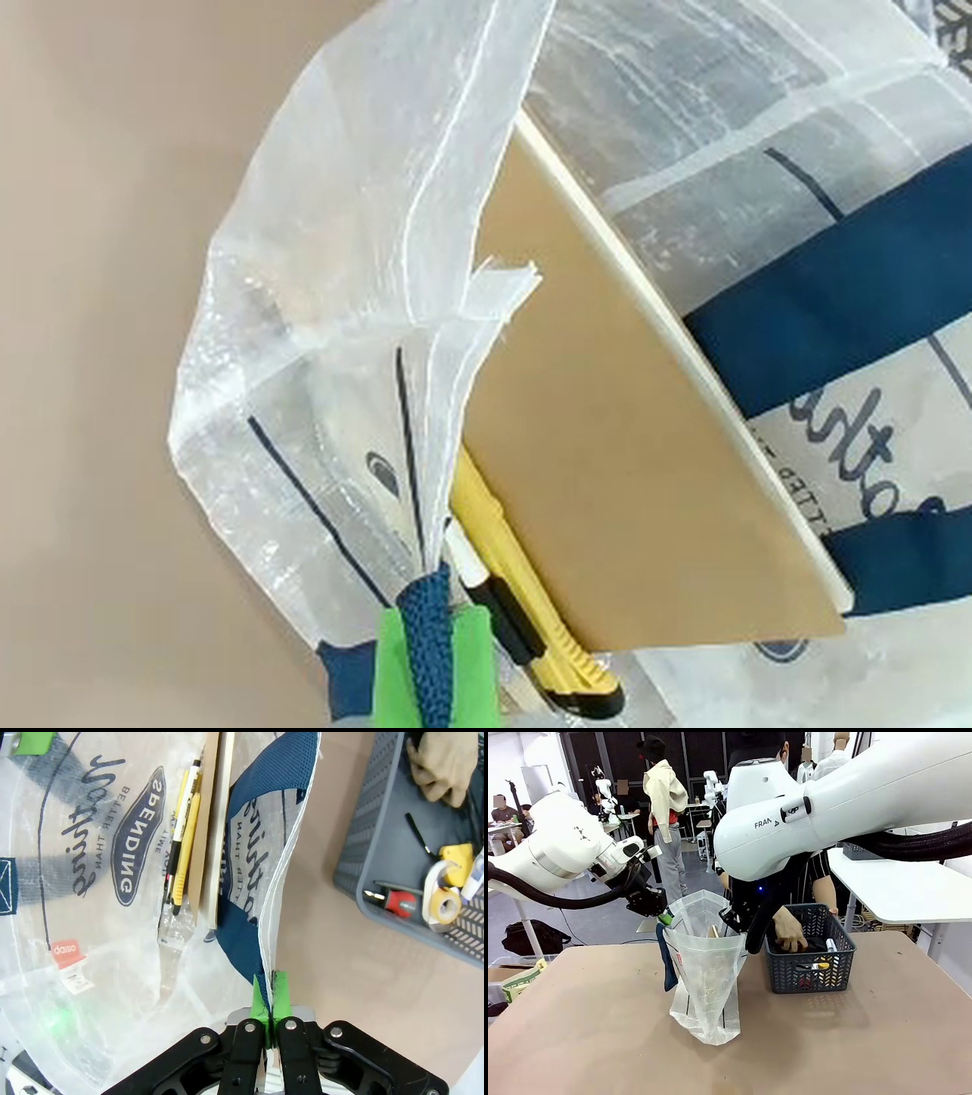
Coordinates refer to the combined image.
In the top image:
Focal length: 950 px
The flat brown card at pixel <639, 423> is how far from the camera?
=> 274 mm.
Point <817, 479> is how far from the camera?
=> 283 mm.
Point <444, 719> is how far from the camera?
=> 115 mm.
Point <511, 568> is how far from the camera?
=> 356 mm.
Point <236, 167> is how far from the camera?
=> 359 mm.
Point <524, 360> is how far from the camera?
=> 286 mm.
